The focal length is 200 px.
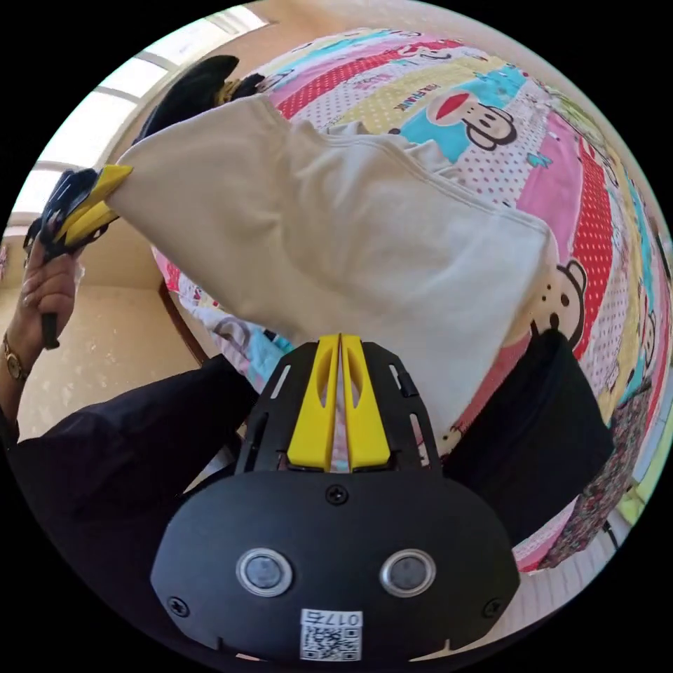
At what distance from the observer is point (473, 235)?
6.01 inches

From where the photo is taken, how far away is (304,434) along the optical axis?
67 millimetres

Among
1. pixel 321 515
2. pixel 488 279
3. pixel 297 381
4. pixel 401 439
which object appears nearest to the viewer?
pixel 321 515

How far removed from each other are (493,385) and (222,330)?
13.66 inches

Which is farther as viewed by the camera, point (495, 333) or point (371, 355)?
point (495, 333)

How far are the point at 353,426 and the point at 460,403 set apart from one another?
0.583ft

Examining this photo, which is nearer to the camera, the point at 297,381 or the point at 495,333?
the point at 297,381

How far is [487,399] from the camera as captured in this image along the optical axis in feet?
0.59

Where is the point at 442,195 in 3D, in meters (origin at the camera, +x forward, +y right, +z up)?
(0.153, 0.113, 0.155)

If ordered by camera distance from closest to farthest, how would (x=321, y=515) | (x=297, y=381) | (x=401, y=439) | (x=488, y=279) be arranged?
(x=321, y=515) → (x=401, y=439) → (x=297, y=381) → (x=488, y=279)

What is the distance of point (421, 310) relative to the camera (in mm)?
181

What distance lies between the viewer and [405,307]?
0.18m

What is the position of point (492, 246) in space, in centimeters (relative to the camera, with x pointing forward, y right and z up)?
(14.8, 16.3, 9.9)

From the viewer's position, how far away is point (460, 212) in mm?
152

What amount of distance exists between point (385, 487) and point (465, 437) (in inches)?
8.25

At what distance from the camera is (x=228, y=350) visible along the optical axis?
251 millimetres

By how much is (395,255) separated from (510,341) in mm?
163

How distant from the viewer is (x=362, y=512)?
40mm

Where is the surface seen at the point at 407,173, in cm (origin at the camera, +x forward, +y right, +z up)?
(15.4, 7.9, 18.1)

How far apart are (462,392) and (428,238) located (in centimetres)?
16.3

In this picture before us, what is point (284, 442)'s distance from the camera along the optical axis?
64 mm

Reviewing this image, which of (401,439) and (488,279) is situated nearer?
(401,439)

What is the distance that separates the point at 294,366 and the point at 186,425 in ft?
0.96
